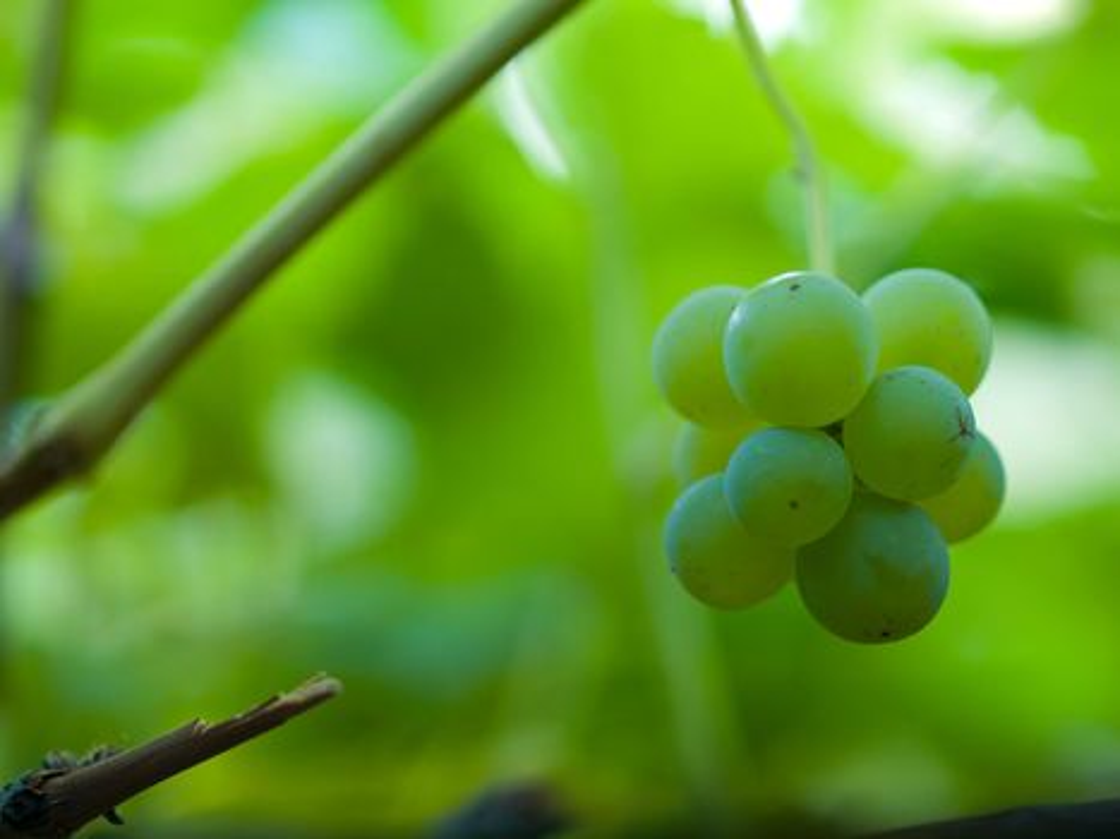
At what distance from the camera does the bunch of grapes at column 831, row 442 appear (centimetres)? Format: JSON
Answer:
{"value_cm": 28.7}
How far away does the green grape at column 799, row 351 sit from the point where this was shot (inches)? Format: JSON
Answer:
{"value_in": 10.9}
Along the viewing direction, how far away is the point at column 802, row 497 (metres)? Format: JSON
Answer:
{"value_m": 0.279}
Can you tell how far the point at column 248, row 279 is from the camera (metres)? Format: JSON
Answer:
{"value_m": 0.306}
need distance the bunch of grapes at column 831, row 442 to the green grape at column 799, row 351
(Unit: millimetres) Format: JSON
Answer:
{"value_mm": 14}
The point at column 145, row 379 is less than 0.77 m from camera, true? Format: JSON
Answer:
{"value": true}
